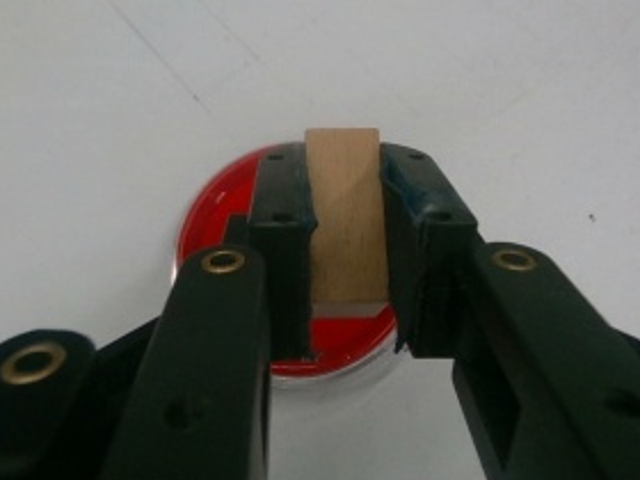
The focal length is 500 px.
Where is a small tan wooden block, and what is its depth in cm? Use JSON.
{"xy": [350, 277], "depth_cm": 10.2}
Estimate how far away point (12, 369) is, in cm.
6.0
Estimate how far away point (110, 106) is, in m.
0.200
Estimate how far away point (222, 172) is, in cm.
16.8
